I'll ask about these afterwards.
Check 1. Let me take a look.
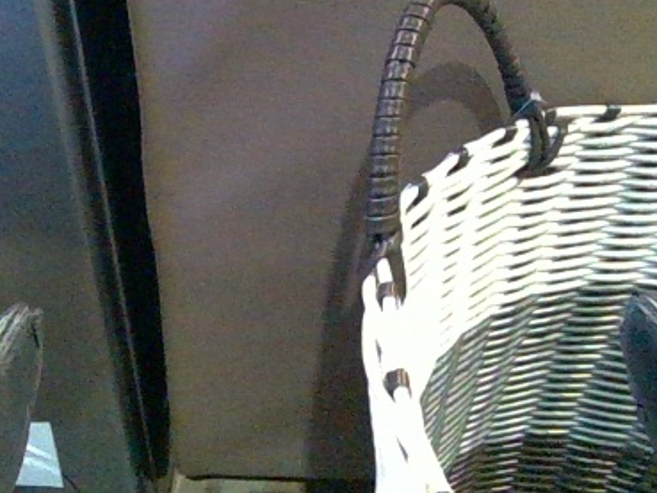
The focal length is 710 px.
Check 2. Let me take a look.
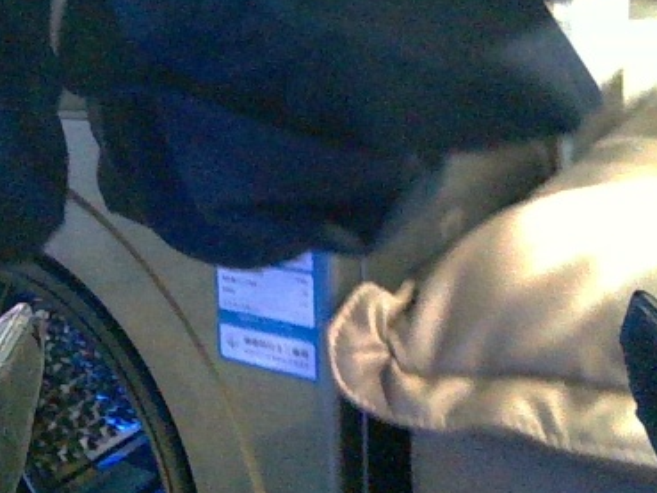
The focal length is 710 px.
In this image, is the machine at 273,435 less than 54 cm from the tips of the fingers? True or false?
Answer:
True.
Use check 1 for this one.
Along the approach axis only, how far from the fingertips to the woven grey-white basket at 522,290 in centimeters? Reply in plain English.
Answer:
Something like 23.2 cm.
